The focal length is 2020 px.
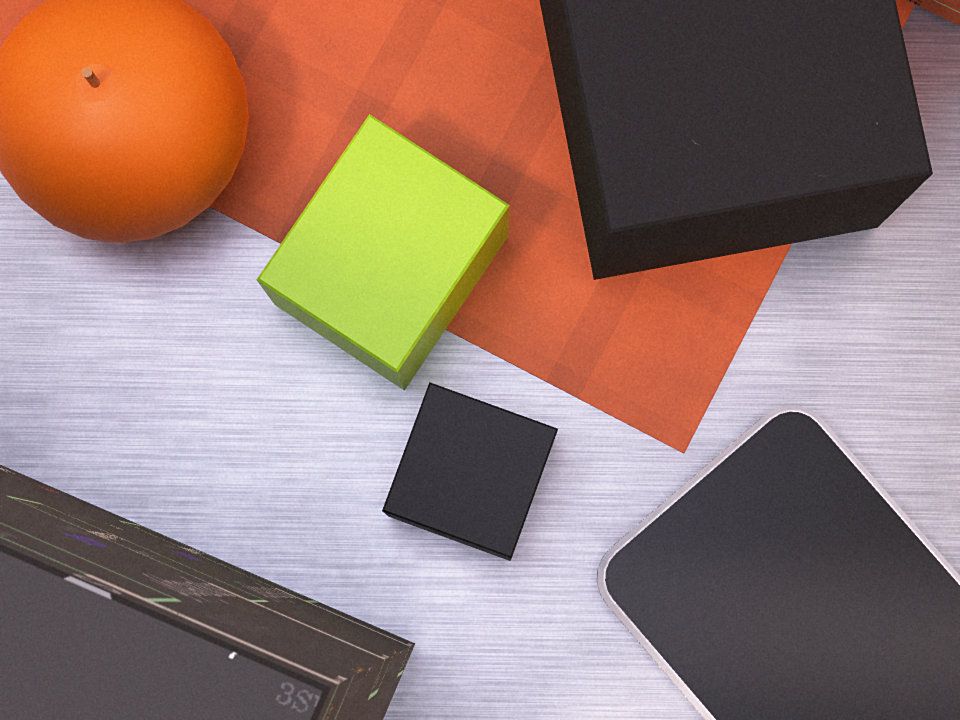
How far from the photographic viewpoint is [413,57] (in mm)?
566

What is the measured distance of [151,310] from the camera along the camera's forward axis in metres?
0.559

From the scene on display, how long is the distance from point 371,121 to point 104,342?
103 millimetres

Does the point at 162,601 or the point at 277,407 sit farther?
the point at 277,407

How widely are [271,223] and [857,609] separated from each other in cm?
19.1

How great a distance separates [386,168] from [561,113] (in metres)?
0.069

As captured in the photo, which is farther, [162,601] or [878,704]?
[878,704]

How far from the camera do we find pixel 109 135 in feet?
1.644

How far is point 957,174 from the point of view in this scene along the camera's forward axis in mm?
562

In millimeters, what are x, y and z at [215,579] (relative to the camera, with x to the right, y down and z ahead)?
(-55, 46, 422)

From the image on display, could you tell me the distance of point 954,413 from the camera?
554 mm

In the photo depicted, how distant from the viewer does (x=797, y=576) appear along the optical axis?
1.775 feet

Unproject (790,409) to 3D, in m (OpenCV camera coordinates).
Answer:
(0.084, 0.013, 0.547)

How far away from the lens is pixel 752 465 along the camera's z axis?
0.545 m

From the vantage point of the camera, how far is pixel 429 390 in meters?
0.520

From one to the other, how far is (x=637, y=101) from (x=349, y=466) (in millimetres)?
134

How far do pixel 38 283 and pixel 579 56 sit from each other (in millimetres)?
171

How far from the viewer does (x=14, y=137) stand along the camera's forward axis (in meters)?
0.508

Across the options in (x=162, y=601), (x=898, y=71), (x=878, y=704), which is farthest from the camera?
(x=878, y=704)

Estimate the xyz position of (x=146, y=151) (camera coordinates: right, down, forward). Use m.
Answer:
(-0.083, -0.052, 0.504)

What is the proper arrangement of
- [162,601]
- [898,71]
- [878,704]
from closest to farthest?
[162,601] < [898,71] < [878,704]

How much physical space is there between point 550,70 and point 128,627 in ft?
1.087
